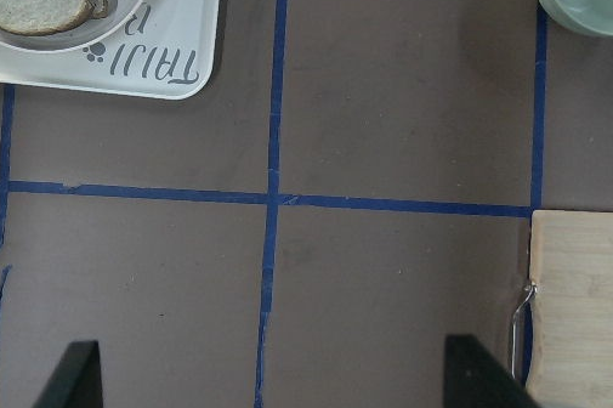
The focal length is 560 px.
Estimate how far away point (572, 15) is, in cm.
46.0
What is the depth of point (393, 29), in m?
0.509
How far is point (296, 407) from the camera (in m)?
0.504
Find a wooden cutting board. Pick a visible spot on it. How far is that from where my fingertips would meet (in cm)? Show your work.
Where the fingertips would meet: pixel (268, 350), depth ≈ 16.0 cm
Wooden cutting board: pixel (571, 262), depth ≈ 49.2 cm
Forward = object depth − fingertip depth = 49.2 − 16.0 = 33.2 cm
Right of the fingertips ≈ 28.9 cm
Down from the fingertips ≈ 4.4 cm
Distance = √(forward² + right² + down²) = √(33.2² + 28.9² + 4.4²) = 44.2 cm
